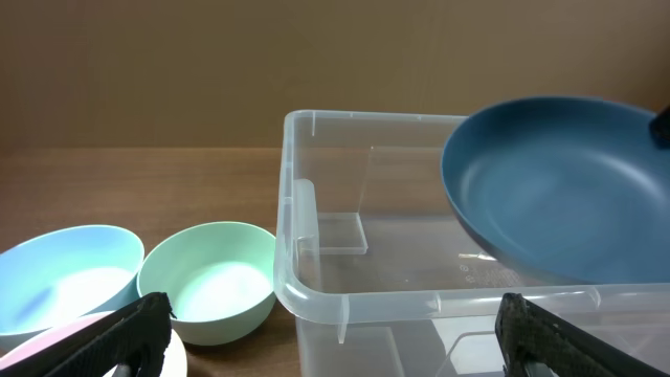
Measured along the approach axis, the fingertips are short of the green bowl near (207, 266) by 198 mm.
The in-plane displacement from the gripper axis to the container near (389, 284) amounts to 54 mm right and 161 mm down.
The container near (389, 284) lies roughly 255 mm from the fingertips.
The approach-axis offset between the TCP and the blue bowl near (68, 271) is 177 mm.
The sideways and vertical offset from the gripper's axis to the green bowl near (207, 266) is 127 mm left and 145 mm down.
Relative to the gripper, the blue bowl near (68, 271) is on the left.
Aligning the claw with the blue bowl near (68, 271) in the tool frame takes 250 mm left and 135 mm down.
